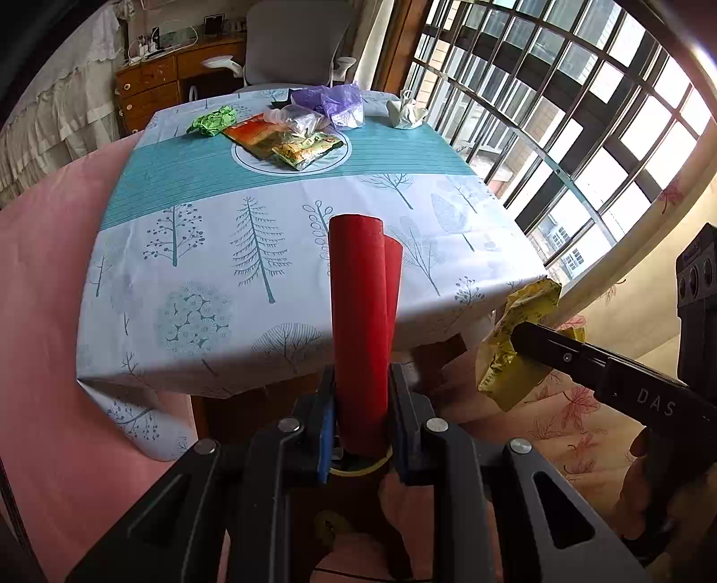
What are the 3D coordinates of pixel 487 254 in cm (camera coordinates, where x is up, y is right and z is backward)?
(6.8, 18.2, -35.3)

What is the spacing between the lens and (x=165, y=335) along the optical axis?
0.22 m

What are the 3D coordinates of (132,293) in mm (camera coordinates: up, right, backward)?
(11, -244, -226)

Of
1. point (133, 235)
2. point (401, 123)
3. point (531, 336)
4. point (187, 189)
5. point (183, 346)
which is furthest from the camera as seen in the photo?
point (401, 123)

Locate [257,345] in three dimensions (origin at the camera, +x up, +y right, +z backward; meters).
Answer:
(-0.038, -0.091, -0.238)

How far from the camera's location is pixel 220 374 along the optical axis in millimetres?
249

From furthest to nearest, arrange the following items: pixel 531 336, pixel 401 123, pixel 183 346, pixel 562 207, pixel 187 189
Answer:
pixel 562 207
pixel 401 123
pixel 187 189
pixel 183 346
pixel 531 336

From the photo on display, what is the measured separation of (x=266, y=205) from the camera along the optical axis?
0.32m

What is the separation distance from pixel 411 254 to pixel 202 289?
237 millimetres

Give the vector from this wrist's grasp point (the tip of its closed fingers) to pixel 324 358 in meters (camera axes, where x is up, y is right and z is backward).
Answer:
(-0.026, -0.037, -0.168)

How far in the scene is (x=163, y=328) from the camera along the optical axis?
220 mm

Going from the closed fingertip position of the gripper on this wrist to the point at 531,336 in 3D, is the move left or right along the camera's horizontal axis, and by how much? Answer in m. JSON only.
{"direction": "right", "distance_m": 0.095}

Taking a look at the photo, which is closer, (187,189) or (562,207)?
(187,189)

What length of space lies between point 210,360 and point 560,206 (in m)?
0.86

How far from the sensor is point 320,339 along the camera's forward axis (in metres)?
0.26

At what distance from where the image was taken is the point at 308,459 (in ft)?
0.22

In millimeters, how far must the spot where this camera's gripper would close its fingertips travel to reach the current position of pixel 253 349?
143

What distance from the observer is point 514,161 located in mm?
1737

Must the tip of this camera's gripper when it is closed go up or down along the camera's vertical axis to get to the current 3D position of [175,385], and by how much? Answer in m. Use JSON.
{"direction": "down", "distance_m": 0.053}

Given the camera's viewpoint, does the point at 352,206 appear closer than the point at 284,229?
No

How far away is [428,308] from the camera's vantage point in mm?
296

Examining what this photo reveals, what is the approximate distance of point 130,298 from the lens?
0.22 meters

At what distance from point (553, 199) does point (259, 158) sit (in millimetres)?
716

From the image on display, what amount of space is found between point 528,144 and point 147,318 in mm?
908

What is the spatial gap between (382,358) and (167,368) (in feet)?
0.74

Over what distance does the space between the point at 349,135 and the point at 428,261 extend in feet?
0.97

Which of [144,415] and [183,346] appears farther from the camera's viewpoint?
[144,415]
